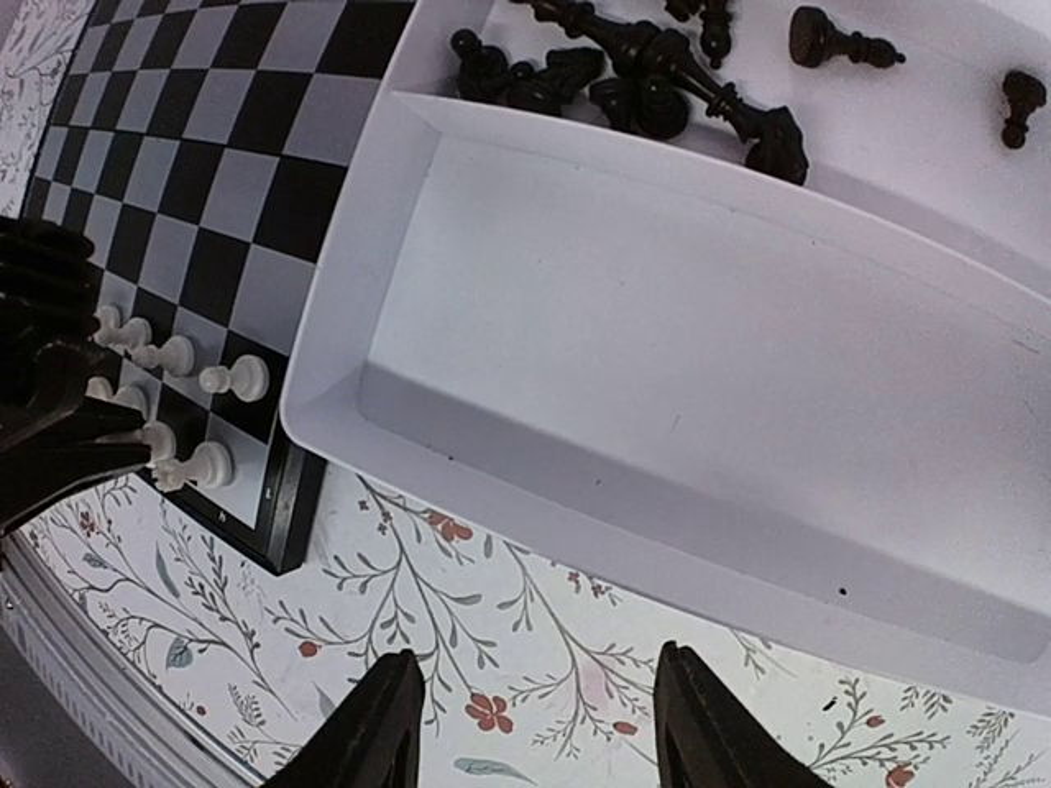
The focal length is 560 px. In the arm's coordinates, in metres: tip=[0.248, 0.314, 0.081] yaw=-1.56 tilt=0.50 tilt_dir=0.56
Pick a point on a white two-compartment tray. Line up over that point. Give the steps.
White two-compartment tray: at (752, 398)
Where the gripper would land: (599, 559)
Offset right in the image ≈ 0.045 m
Offset up in the image ≈ 0.048 m
Image right, in the arm's axes = (cos(yaw), sin(yaw)) = (cos(-1.56), sin(-1.56)) = (0.011, -1.000)
Image up, in the arm's axes = (-sin(yaw), cos(yaw)) = (1.000, 0.011)
Move = offset right × image right + offset up × image up = 0.045 × (0.011, -1.000) + 0.048 × (1.000, 0.011) = (0.048, -0.044) m
Target = tip + move = (0.248, 0.314) + (0.048, -0.044) = (0.296, 0.270) m
Distance to move = √(0.048² + (-0.044)²) = 0.065 m
Lined up before the move (within 0.02 m)? 0.065 ≥ 0.02, so no
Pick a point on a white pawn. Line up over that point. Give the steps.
White pawn: at (247, 378)
Where the gripper would land: (599, 559)
Offset right in the image ≈ -0.109 m
Offset up in the image ≈ 0.057 m
Image right, in the arm's axes = (cos(yaw), sin(yaw)) = (cos(-1.56), sin(-1.56)) = (0.011, -1.000)
Image up, in the arm's axes = (-sin(yaw), cos(yaw)) = (1.000, 0.011)
Move = offset right × image right + offset up × image up = -0.109 × (0.011, -1.000) + 0.057 × (1.000, 0.011) = (0.056, 0.110) m
Target = tip + move = (0.248, 0.314) + (0.056, 0.110) = (0.304, 0.424) m
Distance to move = √(0.056² + 0.110²) = 0.123 m
Lined up before the move (within 0.02 m)? 0.123 ≥ 0.02, so no
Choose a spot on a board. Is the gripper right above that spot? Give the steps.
Board: at (206, 123)
Where the gripper would land: (599, 559)
Offset right in the image ≈ -0.146 m
Offset up in the image ≈ 0.160 m
Image right, in the arm's axes = (cos(yaw), sin(yaw)) = (cos(-1.56), sin(-1.56)) = (0.011, -1.000)
Image up, in the arm's axes = (-sin(yaw), cos(yaw)) = (1.000, 0.011)
Move = offset right × image right + offset up × image up = -0.146 × (0.011, -1.000) + 0.160 × (1.000, 0.011) = (0.158, 0.148) m
Target = tip + move = (0.248, 0.314) + (0.158, 0.148) = (0.406, 0.462) m
Distance to move = √(0.158² + 0.148²) = 0.216 m
Lined up (within 0.02 m)? 0.216 ≥ 0.02, so no
